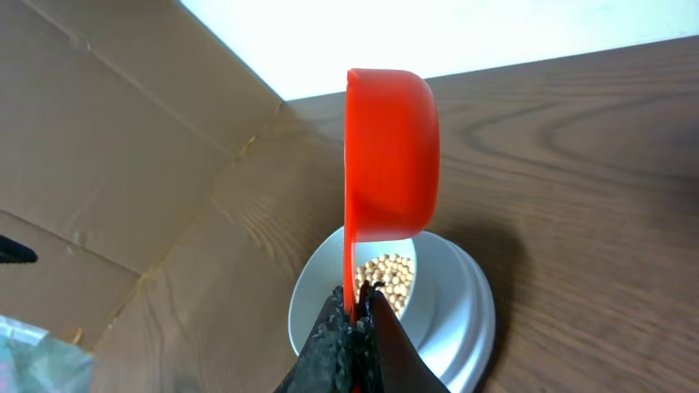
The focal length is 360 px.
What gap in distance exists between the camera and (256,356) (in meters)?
0.421

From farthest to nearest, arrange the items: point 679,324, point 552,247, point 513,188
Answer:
1. point 513,188
2. point 552,247
3. point 679,324

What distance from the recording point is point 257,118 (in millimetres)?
995

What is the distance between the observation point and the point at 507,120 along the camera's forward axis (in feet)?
1.220

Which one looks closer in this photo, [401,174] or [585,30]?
[401,174]

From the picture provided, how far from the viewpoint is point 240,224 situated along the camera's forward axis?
2.273ft

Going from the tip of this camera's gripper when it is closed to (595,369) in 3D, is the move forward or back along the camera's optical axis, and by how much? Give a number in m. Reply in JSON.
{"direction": "forward", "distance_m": 0.109}

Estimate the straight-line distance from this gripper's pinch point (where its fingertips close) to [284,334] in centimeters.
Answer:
34.7

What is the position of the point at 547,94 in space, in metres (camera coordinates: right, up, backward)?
(0.203, 0.101, -0.354)

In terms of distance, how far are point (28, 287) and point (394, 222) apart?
40.47 inches

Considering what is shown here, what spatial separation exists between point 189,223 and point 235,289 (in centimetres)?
45.9

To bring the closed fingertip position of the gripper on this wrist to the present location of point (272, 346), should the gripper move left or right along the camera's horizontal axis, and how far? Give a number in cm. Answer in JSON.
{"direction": "left", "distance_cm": 8.5}

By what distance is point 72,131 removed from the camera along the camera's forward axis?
30.81 inches

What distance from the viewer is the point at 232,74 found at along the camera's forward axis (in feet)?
3.083

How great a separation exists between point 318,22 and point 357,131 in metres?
0.559

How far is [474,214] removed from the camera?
1.080 ft

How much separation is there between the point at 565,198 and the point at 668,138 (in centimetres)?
7.8

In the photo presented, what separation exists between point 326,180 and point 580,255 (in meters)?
0.381

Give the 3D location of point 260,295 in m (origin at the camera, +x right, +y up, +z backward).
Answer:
(-0.119, -0.141, -0.495)

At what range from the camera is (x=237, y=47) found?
0.891 metres

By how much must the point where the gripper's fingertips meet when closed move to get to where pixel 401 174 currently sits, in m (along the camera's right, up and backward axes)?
(0.016, 0.041, -0.005)

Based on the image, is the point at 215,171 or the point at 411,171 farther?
the point at 215,171

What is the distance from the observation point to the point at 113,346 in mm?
776

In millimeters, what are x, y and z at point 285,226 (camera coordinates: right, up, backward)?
(-96, -51, -564)

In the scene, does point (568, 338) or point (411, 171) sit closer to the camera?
point (411, 171)

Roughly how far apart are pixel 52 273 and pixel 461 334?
955 millimetres

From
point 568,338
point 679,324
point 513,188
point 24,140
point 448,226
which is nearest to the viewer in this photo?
point 679,324
